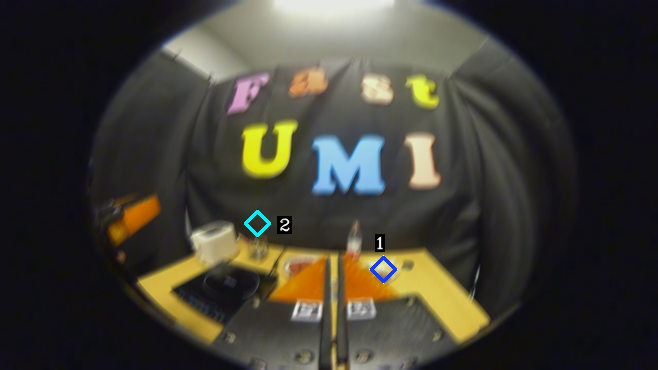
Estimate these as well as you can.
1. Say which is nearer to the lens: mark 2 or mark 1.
In the depth comparison of mark 2 and mark 1, the closer one is mark 1.
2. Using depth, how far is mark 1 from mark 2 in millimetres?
The distance of mark 1 from mark 2 is about 695mm.
